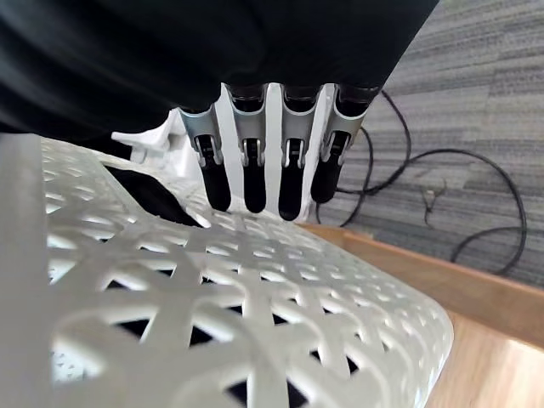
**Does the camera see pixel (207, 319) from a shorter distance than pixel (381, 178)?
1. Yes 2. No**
1. Yes

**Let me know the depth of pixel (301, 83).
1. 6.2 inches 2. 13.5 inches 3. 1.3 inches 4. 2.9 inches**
4. 2.9 inches

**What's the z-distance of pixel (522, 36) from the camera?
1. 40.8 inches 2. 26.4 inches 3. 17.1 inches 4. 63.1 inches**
3. 17.1 inches

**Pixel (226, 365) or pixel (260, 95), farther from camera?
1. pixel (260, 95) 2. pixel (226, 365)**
1. pixel (260, 95)

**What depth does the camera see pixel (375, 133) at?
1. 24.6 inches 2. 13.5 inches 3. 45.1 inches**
1. 24.6 inches

